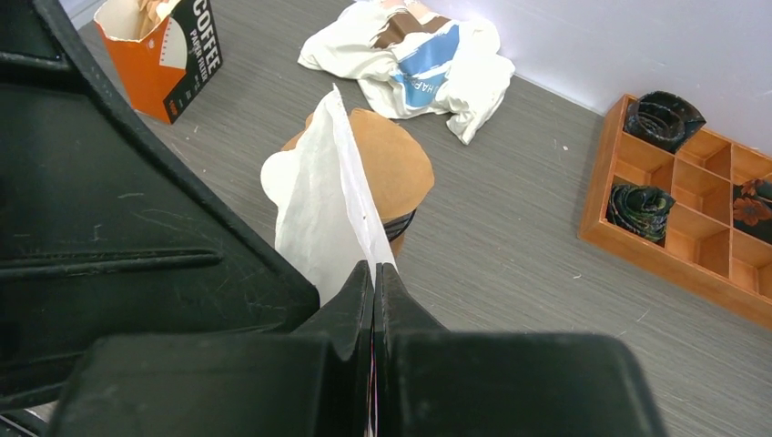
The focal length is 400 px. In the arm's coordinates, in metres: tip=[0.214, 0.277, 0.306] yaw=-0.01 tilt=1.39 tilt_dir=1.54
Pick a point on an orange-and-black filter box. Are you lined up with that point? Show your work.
Orange-and-black filter box: at (159, 32)
Spot straight below the gripper: (340, 381)
Gap right in the picture ≈ -0.216 m
Gap up in the picture ≈ 0.329 m
Picture right, in the arm's axes = (cos(yaw), sin(yaw)) = (cos(-0.01), sin(-0.01)) = (1.000, -0.010)
Picture up, in the arm's axes = (-sin(yaw), cos(yaw)) = (0.010, 1.000)
Move = gap right · picture right + gap up · picture up = -0.216 · (1.000, -0.010) + 0.329 · (0.010, 1.000) = (-0.213, 0.331) m
Target = tip + move = (0.214, 0.277) + (-0.213, 0.331) = (0.001, 0.608) m
Length of the move = √((-0.213)² + 0.331²) = 0.394 m
Lined up (within 0.02 m)? 0.394 ≥ 0.02, so no
